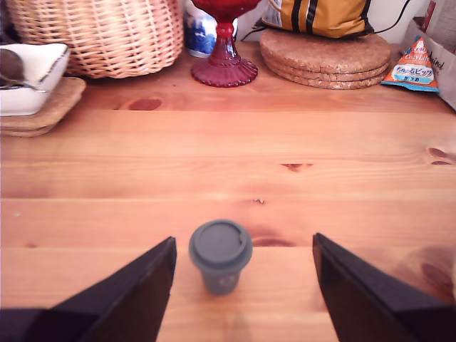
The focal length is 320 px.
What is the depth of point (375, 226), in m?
0.244
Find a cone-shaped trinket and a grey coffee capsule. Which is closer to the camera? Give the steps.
Cone-shaped trinket: at (415, 66), depth ≈ 40.0 cm
Grey coffee capsule: at (220, 255), depth ≈ 17.4 cm
Depths: 17.4 < 40.0
Answer: grey coffee capsule
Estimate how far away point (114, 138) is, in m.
0.322
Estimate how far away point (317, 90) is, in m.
0.408
